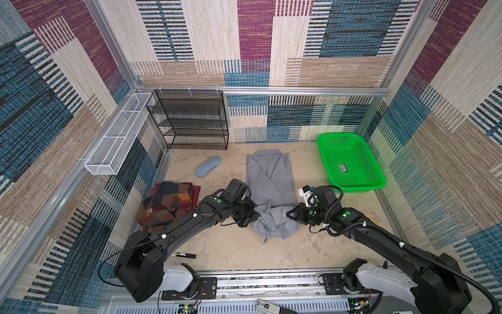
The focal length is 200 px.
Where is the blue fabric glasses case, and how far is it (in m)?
(213, 162), 1.115 m
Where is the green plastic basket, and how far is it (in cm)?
(349, 166), 110.5 cm
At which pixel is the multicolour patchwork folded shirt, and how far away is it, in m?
(152, 205), 0.919 m
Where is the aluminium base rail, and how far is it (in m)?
(296, 290), 0.745 m
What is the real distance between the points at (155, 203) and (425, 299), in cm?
97.1
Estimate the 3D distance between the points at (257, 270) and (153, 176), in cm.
76.5
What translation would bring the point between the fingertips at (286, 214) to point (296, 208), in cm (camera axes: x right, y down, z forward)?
3.0, -3.4, -4.2
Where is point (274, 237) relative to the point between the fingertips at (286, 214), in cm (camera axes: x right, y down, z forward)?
-4.9, 9.1, -0.3
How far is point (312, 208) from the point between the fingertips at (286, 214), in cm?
12.8
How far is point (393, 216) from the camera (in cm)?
95.6
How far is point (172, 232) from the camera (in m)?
0.472
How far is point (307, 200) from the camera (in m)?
0.747
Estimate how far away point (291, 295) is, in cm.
74.0
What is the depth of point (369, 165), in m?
1.043
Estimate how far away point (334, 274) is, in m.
0.771
